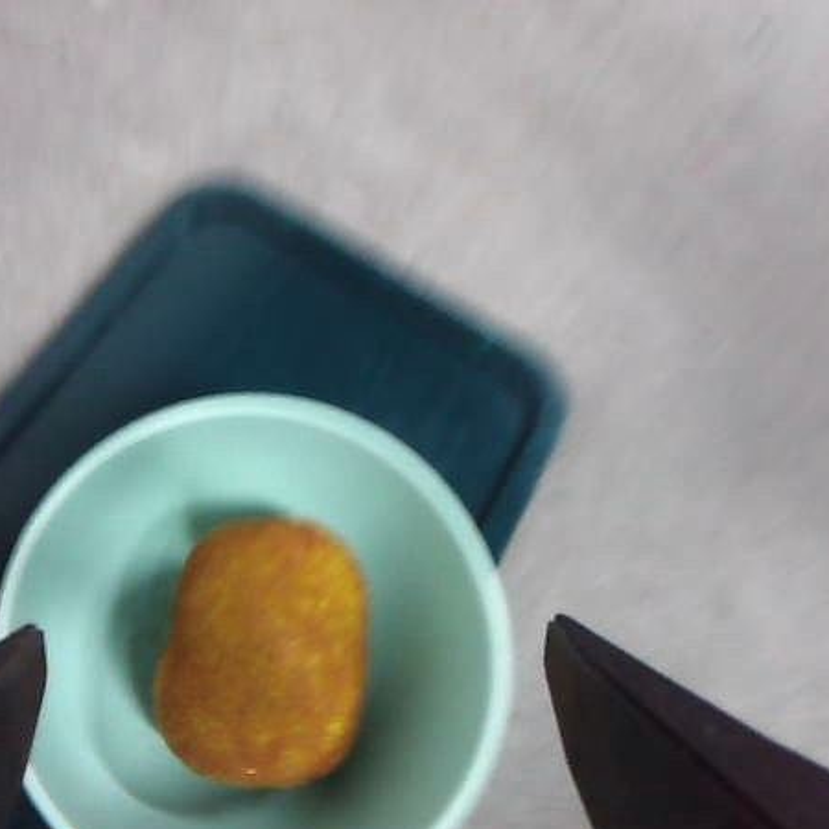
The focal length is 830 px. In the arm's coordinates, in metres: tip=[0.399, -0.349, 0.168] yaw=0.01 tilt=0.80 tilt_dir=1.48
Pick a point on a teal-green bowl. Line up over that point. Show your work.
Teal-green bowl: pixel (432, 555)
Going straight down, the gripper lands at: (268, 720)
Gap right in the image ≈ 0.044 m
Gap up in the image ≈ 0.045 m
Image right, in the arm's axes = (cos(yaw), sin(yaw)) = (cos(0.01), sin(0.01)) = (1.000, 0.010)
Image up, in the arm's axes = (-sin(yaw), cos(yaw)) = (-0.010, 1.000)
Move = gap right * image right + gap up * image up = 0.044 * (1.000, 0.010) + 0.045 * (-0.010, 1.000) = (0.044, 0.045) m
Target = tip + move = (0.399, -0.349) + (0.044, 0.045) = (0.443, -0.304) m
Length of the move = sqrt(0.044^2 + 0.045^2) = 0.063 m
Lined up to begin with (within 0.02 m)? 0.063 >= 0.02, so no
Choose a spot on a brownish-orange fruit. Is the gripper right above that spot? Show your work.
Brownish-orange fruit: pixel (258, 649)
Going straight down, the gripper lands at: (268, 720)
Gap right in the image ≈ -0.003 m
Gap up in the image ≈ 0.017 m
Image right, in the arm's axes = (cos(yaw), sin(yaw)) = (cos(0.01), sin(0.01)) = (1.000, 0.010)
Image up, in the arm's axes = (-sin(yaw), cos(yaw)) = (-0.010, 1.000)
Move = gap right * image right + gap up * image up = -0.003 * (1.000, 0.010) + 0.017 * (-0.010, 1.000) = (-0.003, 0.017) m
Target = tip + move = (0.399, -0.349) + (-0.003, 0.017) = (0.396, -0.332) m
Length of the move = sqrt((-0.003)^2 + 0.017^2) = 0.017 m
Lined up (within 0.02 m)? 0.017 < 0.02, so yes
